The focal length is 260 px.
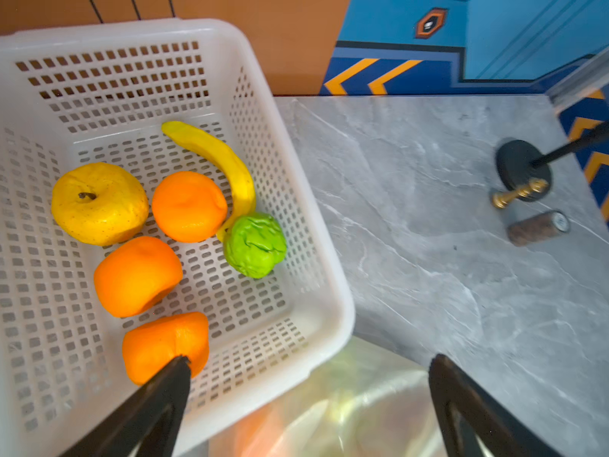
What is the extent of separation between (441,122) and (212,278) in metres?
0.46

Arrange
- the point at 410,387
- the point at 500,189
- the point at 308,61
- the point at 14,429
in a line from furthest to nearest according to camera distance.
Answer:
1. the point at 500,189
2. the point at 308,61
3. the point at 410,387
4. the point at 14,429

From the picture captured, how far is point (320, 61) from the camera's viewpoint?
1.251ft

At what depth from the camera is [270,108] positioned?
0.886 ft

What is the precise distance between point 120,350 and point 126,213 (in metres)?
0.14

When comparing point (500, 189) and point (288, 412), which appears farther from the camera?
point (500, 189)

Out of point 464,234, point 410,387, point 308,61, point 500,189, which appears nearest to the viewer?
point 410,387

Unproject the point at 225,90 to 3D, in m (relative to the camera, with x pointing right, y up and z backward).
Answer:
(-0.103, 0.168, -0.335)

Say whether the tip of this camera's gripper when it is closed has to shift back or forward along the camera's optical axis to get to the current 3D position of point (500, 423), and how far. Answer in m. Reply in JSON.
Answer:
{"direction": "back", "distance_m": 0.034}

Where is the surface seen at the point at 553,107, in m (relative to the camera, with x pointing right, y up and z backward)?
(0.597, 0.271, -0.588)

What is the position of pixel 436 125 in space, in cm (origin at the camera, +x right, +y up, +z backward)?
(24.4, 17.9, -46.3)

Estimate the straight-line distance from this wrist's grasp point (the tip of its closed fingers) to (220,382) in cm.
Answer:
17.2

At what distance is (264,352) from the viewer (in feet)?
0.83

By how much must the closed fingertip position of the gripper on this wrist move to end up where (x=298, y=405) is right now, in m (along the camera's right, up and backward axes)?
(-0.008, -0.101, -0.139)

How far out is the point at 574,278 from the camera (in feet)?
1.45

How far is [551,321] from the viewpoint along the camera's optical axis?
40.9 cm

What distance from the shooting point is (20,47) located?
0.767ft

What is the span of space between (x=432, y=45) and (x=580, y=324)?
1.637 ft

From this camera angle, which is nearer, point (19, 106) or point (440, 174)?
point (19, 106)

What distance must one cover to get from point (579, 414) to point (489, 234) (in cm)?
27.7

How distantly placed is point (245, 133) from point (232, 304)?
0.20m

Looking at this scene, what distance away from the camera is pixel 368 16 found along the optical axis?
0.33 meters

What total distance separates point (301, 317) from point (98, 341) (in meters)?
0.20

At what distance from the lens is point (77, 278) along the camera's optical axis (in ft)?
0.87

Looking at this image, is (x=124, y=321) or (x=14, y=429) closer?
(x=14, y=429)

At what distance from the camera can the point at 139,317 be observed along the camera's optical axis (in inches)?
11.42

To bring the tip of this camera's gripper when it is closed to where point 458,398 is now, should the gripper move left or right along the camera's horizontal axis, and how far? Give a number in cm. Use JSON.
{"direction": "right", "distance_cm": 4.4}
